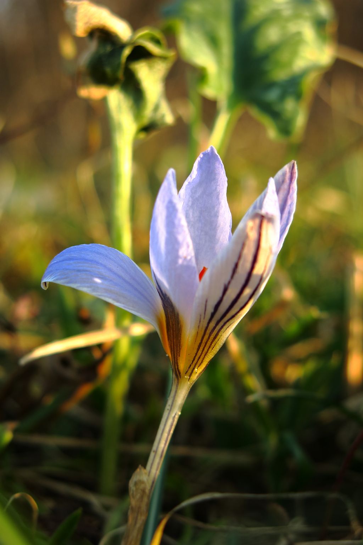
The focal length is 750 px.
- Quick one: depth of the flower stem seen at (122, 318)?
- 16.6 cm
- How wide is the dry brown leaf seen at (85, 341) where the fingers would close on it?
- 0.3 cm
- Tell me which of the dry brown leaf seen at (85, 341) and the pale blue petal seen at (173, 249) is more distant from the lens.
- The dry brown leaf
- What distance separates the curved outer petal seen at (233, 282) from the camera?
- 11.0 cm
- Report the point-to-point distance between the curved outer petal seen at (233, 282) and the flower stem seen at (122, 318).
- 6.0 cm
